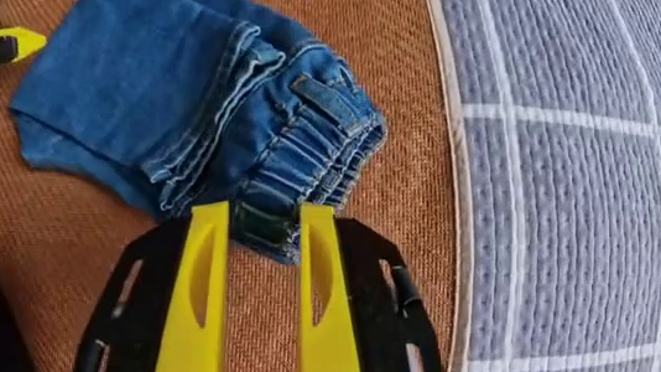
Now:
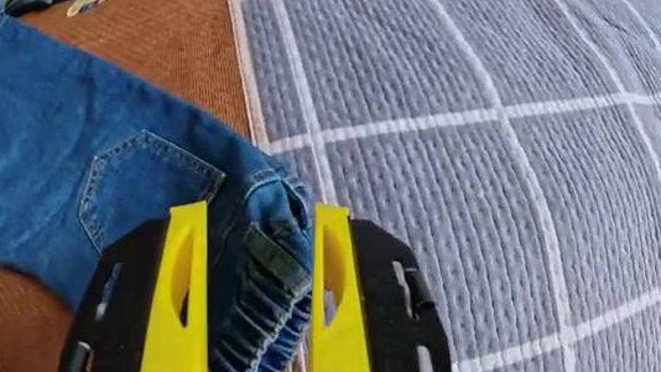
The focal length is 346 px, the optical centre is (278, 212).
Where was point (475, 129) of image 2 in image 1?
[636, 142]
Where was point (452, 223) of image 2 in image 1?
[610, 228]
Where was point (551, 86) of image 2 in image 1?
out of view
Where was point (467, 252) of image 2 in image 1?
[615, 257]
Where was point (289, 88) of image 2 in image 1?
[482, 49]
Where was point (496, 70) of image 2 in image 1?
[657, 87]
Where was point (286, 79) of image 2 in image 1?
[479, 38]
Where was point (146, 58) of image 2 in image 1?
out of view
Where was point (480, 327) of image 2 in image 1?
[607, 327]
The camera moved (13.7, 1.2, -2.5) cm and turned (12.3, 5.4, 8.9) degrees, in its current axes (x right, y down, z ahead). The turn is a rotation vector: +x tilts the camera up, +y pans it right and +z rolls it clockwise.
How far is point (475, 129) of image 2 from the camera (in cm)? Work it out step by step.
In image 1: (636, 142)
Lens distortion: too large to triangulate
Estimated depth ≈ 31.2 cm
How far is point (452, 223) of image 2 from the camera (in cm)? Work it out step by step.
In image 1: (610, 228)
Lens distortion: too large to triangulate
Estimated depth ≈ 28.8 cm
